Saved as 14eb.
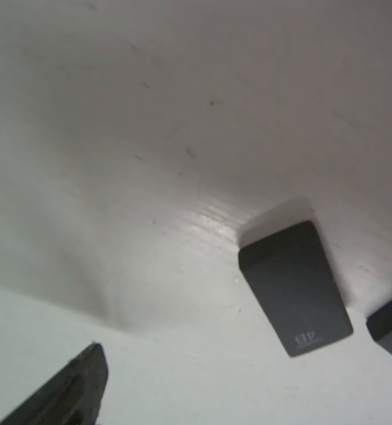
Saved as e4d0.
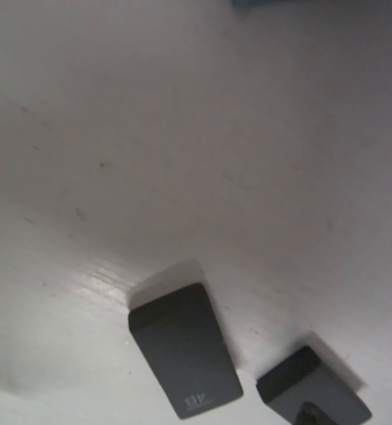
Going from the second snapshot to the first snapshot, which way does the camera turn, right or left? Left
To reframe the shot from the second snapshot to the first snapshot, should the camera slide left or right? Left
